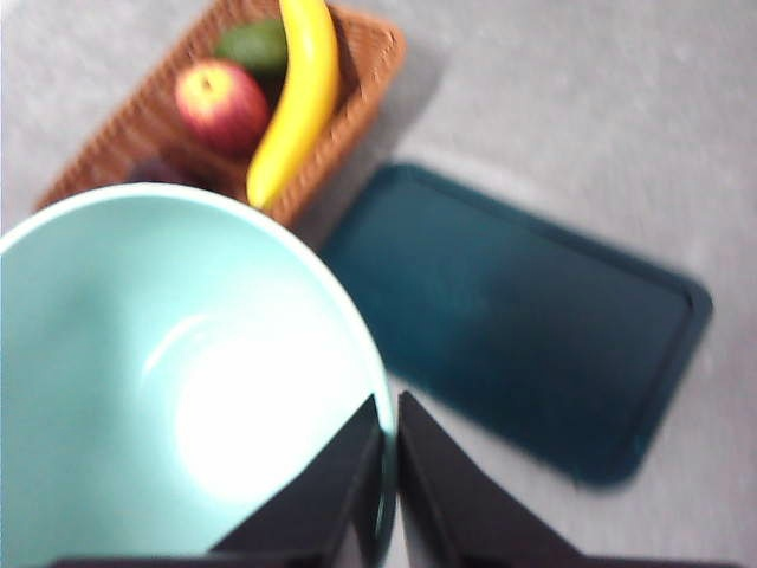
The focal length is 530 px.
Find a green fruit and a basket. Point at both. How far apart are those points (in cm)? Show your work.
Green fruit: at (256, 46), depth ~ 44.6 cm
Basket: at (146, 129), depth ~ 45.5 cm
Gap across the image ~ 11.6 cm
Depth gap = 45.5 - 44.6 = 0.9 cm
Straight-line distance = sqrt(gap across the image**2 + depth gap**2) = sqrt(11.6**2 + 0.9**2) = 11.6 cm
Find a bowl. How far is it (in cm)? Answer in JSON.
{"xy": [178, 334], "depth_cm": 16.8}
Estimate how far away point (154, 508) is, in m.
0.162
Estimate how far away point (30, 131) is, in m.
0.537
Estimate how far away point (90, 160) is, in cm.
43.2
